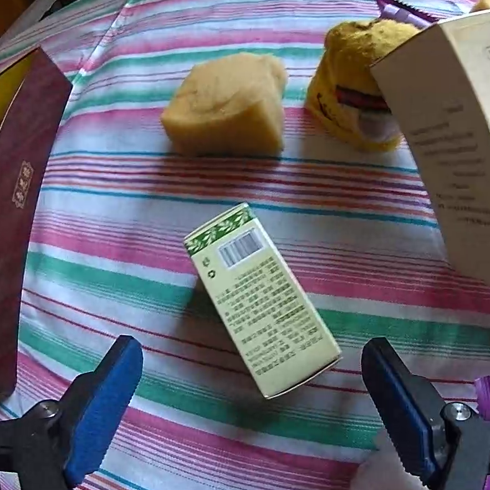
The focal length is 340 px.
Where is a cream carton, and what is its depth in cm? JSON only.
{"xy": [285, 343], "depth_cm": 11.3}
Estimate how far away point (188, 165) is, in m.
0.194
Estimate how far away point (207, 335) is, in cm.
15.3
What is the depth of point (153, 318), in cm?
16.2
